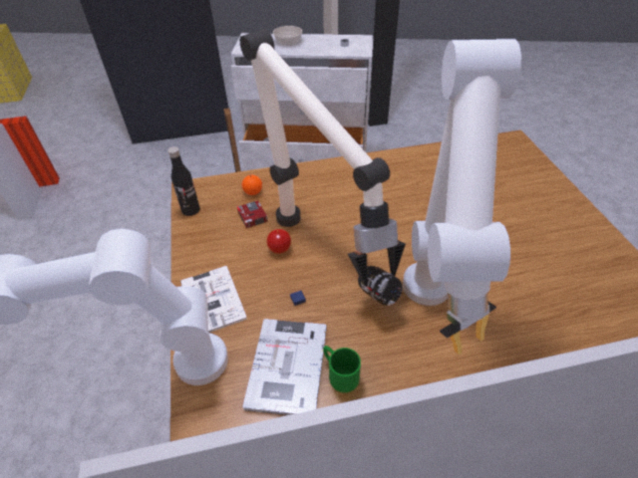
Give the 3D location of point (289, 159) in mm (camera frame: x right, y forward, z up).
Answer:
(-82, 1282, 220)

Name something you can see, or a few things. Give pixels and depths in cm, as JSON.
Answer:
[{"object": "jar", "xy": [382, 286], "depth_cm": 108.3}, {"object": "box", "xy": [252, 214], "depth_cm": 142.3}, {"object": "book", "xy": [218, 298], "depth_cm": 122.1}]

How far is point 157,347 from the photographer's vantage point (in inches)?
78.00

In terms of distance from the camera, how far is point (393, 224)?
108.1 centimetres

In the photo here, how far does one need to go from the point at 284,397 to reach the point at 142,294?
0.401 meters

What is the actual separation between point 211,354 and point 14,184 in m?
2.000

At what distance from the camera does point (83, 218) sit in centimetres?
256.2

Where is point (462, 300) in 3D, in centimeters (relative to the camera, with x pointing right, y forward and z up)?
(23.9, 77.1, -10.2)

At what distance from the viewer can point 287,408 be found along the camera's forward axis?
1.001 metres

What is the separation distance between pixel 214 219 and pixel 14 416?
117.6cm

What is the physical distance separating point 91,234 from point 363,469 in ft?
7.151

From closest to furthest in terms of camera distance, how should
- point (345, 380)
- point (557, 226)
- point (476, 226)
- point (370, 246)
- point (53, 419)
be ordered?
point (476, 226)
point (345, 380)
point (370, 246)
point (557, 226)
point (53, 419)

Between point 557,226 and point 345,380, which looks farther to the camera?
point 557,226

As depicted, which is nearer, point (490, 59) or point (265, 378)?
point (490, 59)

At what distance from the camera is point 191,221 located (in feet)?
4.738

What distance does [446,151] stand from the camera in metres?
0.901

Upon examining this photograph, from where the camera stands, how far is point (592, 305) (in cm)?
119.3

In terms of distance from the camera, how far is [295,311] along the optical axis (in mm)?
1198
